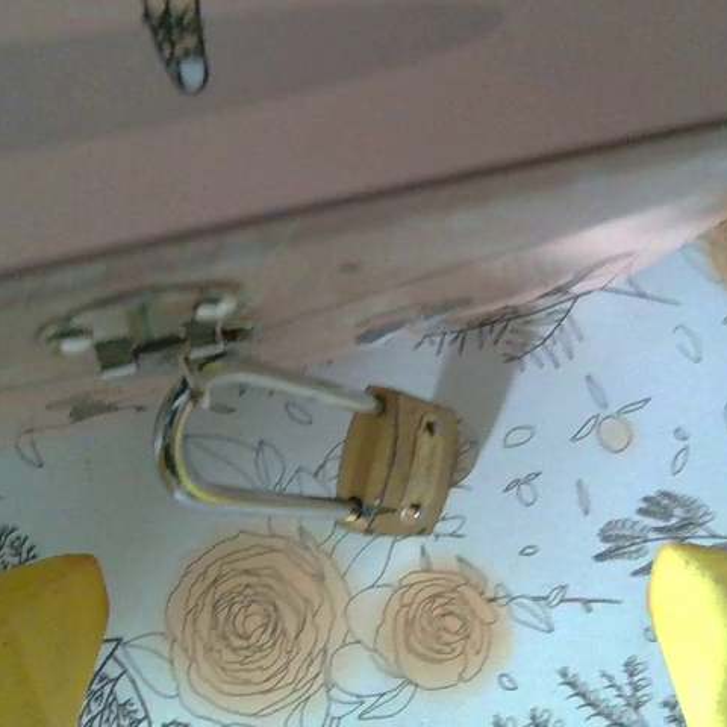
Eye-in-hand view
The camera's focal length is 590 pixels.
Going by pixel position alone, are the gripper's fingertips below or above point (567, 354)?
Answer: below
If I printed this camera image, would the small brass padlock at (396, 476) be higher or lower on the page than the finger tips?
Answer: higher
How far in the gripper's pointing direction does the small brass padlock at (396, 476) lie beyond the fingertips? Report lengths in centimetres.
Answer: 3.0
